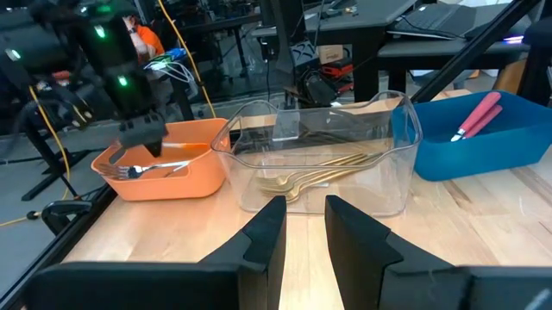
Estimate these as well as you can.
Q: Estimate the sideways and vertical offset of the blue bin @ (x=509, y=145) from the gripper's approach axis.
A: right 28.8 cm, then down 5.3 cm
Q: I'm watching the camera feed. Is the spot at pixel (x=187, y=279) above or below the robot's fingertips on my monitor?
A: below
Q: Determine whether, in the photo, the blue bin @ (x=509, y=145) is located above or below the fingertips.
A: above
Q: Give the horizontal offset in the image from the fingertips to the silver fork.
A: left 26.3 cm
